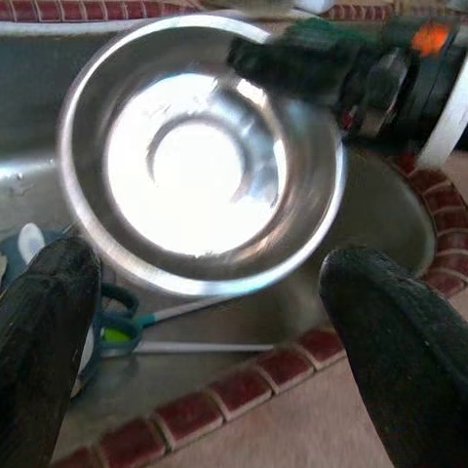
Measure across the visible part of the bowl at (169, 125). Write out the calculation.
Physical span ≈ 13.4 cm
Edge pixels: (108, 44), (284, 276)
Apparent span = √((284 − 108)² + (276 − 44)²) = 291 px
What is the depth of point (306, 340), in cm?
15.8
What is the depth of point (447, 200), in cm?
23.8
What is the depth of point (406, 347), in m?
0.068
